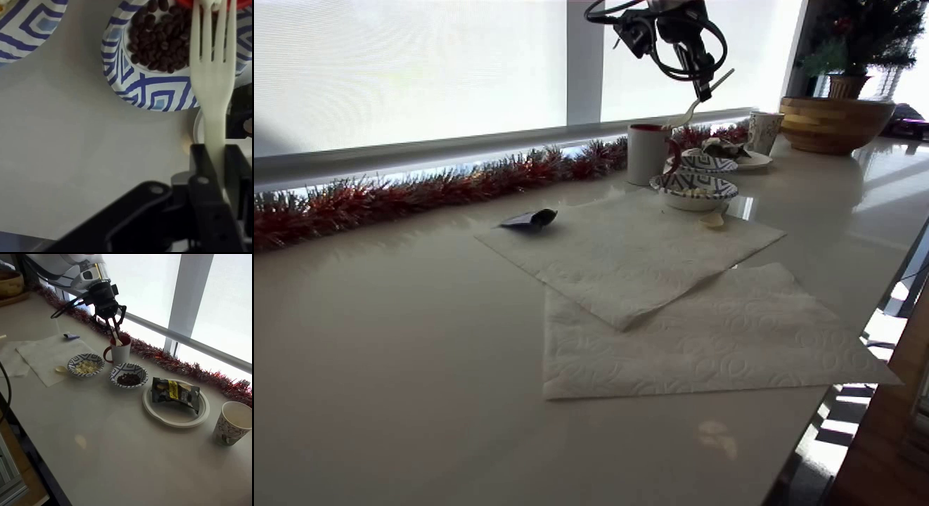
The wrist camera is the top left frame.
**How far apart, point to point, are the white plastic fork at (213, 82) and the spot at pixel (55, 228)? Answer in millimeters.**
478 millimeters.

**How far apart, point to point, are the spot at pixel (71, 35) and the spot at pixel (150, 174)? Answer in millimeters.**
289 millimeters.

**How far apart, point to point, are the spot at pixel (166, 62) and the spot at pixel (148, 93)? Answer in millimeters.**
35 millimeters.

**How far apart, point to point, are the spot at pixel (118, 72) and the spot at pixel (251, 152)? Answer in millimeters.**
318 millimeters.

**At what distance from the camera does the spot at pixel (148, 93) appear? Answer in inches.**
12.5 inches.

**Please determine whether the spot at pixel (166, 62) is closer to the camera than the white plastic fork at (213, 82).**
No.

